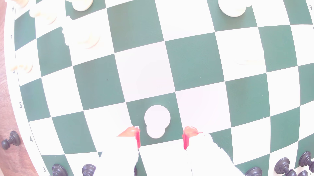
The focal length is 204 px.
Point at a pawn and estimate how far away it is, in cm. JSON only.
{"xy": [157, 120], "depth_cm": 14.4}
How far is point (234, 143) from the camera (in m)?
0.152
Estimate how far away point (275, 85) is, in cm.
14.2
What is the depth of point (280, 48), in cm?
13.6
